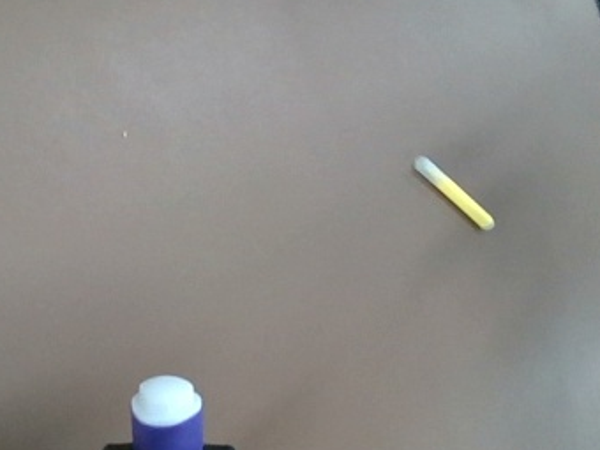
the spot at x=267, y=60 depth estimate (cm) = 58.4
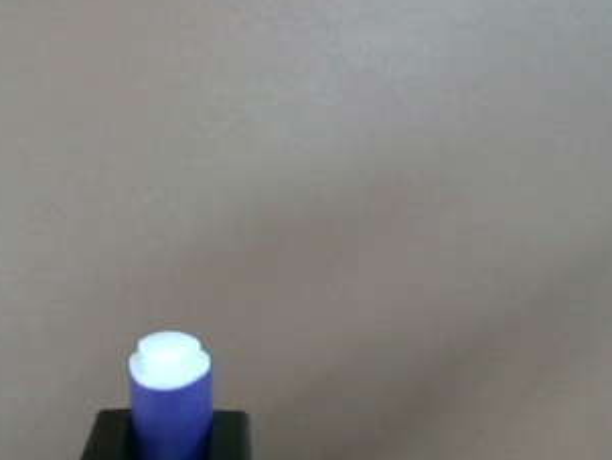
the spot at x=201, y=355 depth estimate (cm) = 15.0
